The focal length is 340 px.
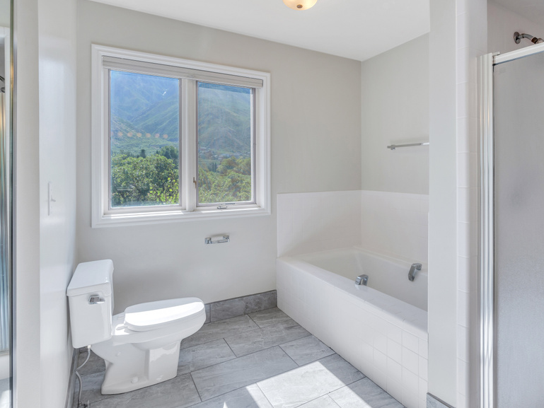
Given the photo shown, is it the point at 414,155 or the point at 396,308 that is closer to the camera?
the point at 396,308

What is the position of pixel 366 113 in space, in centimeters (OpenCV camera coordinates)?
(101, -96, 348)

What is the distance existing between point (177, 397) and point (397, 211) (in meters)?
2.28

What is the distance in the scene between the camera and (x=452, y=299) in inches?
57.7

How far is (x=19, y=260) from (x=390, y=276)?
2.73m

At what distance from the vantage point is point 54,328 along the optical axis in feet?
4.77

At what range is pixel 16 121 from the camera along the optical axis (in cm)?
89

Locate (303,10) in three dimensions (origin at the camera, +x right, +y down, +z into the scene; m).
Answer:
(0.24, -1.44, 2.44)

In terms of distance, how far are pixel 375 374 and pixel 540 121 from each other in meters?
1.62

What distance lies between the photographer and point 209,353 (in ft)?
8.19

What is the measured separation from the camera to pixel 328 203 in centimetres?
342

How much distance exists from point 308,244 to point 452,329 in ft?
6.38

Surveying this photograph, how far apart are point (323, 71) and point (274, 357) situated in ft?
8.52

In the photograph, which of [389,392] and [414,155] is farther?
[414,155]

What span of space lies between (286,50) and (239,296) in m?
2.29

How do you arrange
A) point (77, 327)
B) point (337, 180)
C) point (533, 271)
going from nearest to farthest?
1. point (533, 271)
2. point (77, 327)
3. point (337, 180)

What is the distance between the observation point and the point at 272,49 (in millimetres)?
3045

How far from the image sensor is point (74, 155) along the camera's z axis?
231 cm

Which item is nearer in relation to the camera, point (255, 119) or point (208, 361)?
point (208, 361)

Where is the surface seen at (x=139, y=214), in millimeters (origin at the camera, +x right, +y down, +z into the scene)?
(-994, 74, 2710)

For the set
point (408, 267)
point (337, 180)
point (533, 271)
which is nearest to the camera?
point (533, 271)

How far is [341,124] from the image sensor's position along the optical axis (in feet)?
11.3

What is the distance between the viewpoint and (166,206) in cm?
285
